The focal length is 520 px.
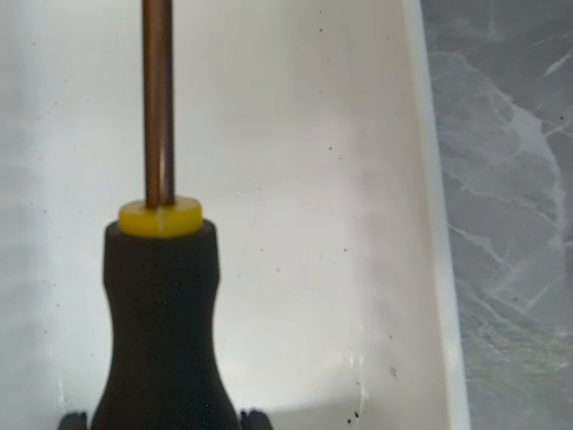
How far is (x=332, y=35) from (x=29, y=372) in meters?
0.181

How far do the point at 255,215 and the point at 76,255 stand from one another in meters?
0.079

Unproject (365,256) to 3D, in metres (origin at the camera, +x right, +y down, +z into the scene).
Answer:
(0.028, 0.014, 0.219)

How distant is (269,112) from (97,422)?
0.155 metres

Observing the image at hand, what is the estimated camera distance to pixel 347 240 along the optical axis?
0.728ft

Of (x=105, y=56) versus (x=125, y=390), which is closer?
(x=125, y=390)

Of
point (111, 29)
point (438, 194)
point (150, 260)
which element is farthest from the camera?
point (111, 29)

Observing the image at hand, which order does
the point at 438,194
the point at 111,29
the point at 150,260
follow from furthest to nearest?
the point at 111,29 > the point at 438,194 > the point at 150,260

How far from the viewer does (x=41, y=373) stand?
21.5 cm

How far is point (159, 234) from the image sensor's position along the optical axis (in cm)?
7.5

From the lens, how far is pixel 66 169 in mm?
214

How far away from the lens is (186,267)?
0.076 metres

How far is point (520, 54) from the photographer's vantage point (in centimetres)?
22.2

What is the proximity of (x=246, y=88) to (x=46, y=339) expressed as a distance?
0.434 ft

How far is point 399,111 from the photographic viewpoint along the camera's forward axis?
16.5 cm

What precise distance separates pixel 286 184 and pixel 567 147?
0.108m

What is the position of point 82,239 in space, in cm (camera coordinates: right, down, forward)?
(-8.9, 1.0, 21.6)

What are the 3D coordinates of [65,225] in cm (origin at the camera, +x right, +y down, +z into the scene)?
(-9.7, 0.4, 21.5)

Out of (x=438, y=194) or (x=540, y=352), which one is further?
(x=540, y=352)

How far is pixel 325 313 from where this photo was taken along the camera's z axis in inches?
8.82

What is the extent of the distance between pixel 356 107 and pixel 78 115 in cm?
11.7

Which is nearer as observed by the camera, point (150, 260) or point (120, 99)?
point (150, 260)

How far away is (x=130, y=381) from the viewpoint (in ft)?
0.254
